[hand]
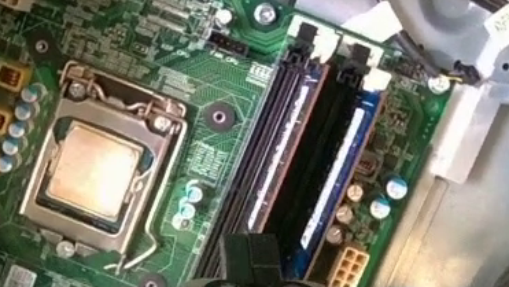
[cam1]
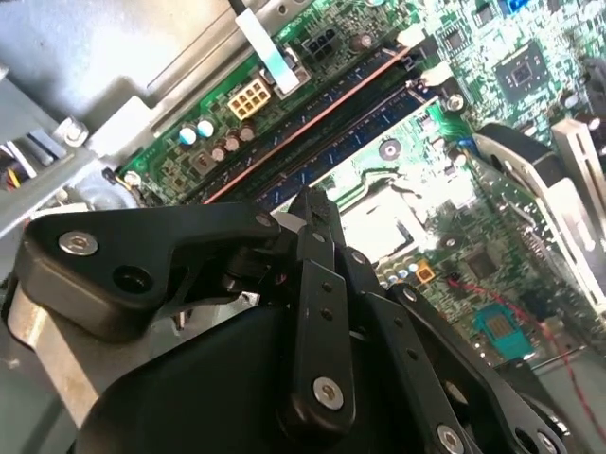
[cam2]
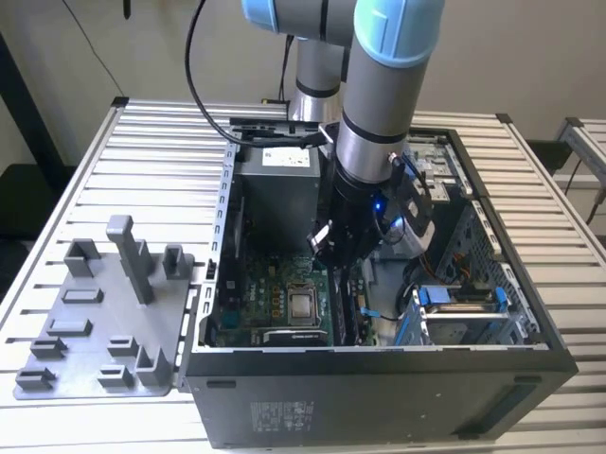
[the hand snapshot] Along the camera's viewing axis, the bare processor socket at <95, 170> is 21.2 centimeters out.
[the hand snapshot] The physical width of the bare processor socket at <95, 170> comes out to 5.1 centimeters.
